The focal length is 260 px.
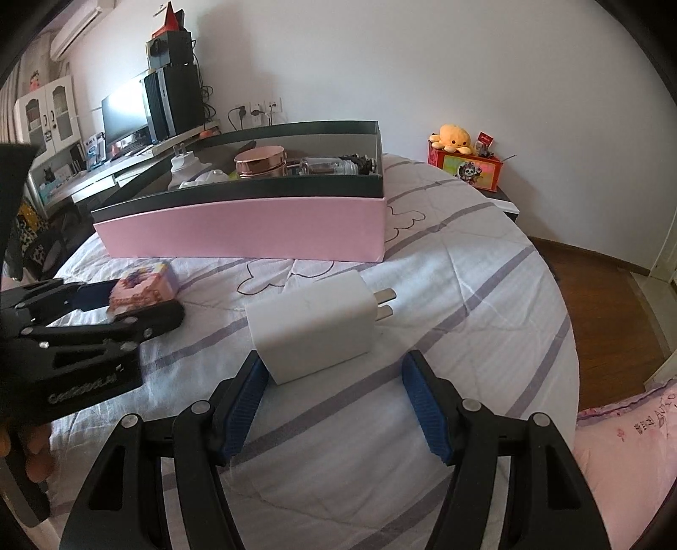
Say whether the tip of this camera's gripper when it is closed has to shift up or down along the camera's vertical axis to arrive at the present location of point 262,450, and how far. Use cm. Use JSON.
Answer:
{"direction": "down", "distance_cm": 2.7}

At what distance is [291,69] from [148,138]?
2.867 feet

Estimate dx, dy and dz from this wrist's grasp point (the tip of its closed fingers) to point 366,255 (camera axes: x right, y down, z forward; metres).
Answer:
(0.020, -0.059, 0.035)

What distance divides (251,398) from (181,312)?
8.3 cm

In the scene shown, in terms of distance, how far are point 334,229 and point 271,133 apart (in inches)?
10.19

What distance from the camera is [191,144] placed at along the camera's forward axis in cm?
30.9

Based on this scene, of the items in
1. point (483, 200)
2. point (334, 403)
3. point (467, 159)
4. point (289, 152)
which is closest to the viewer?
point (334, 403)

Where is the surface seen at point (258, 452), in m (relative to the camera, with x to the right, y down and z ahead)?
(-0.030, 0.065, 0.086)

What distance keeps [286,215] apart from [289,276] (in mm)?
38

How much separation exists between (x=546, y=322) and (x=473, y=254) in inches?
2.83

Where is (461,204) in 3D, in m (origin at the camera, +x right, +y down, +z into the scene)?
(0.123, -0.082, 0.219)

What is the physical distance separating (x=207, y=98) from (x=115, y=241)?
4.429ft

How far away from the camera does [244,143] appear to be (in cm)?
32.6

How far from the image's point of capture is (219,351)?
12.4 cm

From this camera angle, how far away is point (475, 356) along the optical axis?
0.110m

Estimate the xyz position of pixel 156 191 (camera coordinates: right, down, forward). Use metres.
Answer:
(-0.221, -0.124, 0.256)

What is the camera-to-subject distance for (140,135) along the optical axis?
1.043 m

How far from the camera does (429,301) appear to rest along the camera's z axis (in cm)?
13.7

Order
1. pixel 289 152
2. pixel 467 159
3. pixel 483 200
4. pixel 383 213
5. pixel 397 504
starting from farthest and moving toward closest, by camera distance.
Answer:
1. pixel 467 159
2. pixel 289 152
3. pixel 483 200
4. pixel 383 213
5. pixel 397 504

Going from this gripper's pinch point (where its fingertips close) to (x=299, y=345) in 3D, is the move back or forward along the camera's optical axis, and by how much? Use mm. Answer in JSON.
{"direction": "back", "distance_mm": 35}

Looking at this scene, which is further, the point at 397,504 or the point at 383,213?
the point at 383,213

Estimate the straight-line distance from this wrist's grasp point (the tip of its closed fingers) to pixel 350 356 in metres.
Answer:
0.019

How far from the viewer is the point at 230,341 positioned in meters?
0.128

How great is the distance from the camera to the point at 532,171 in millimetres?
1009

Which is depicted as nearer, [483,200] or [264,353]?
[264,353]

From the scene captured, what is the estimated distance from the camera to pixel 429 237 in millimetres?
181

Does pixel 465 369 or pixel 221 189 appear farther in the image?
pixel 221 189
